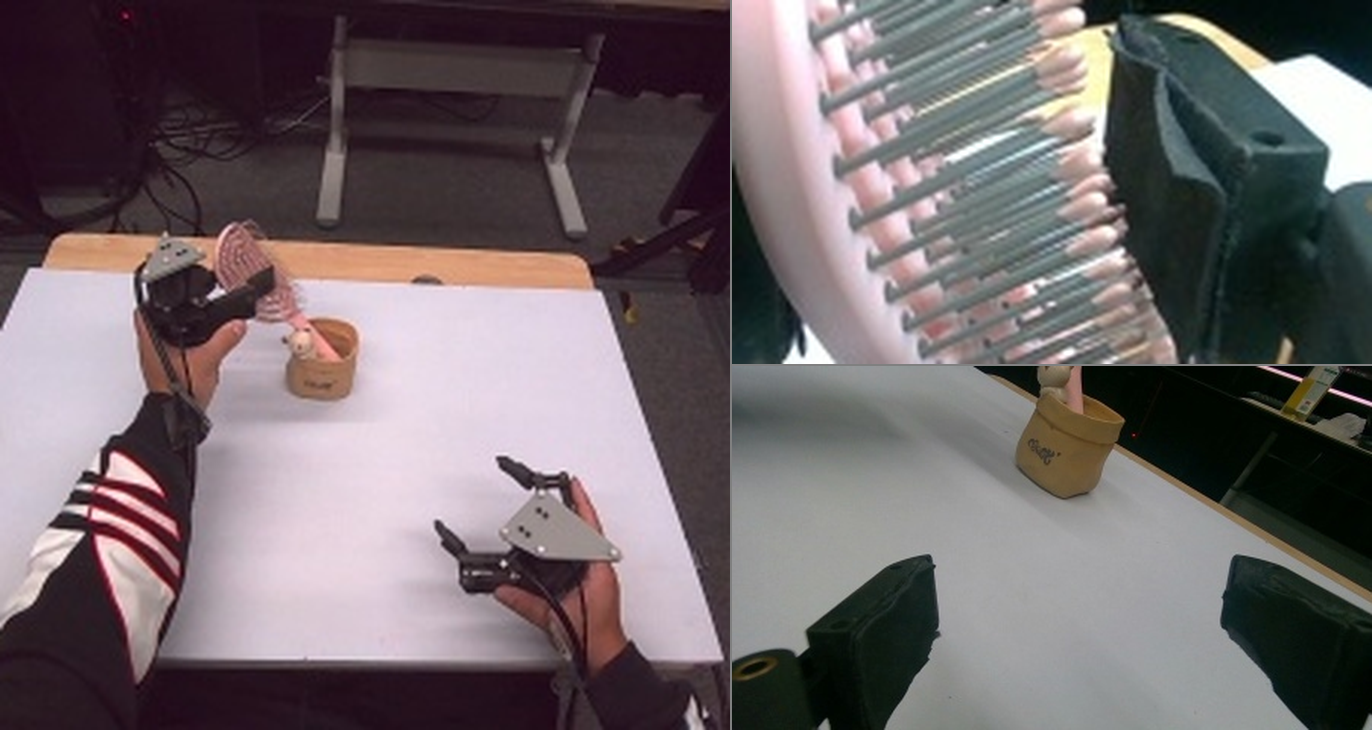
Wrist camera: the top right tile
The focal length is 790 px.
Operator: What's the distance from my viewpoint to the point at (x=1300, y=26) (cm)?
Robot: approx. 125.3 centimetres
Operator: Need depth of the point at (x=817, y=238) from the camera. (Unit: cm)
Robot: approx. 7.1 centimetres
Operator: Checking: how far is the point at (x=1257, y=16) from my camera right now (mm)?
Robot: approx. 1311 millimetres
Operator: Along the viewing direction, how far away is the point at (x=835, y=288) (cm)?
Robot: approx. 7.4 centimetres
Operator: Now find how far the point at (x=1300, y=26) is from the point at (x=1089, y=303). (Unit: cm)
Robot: approx. 123.9 centimetres
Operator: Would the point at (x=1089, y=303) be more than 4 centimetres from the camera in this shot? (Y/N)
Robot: Y
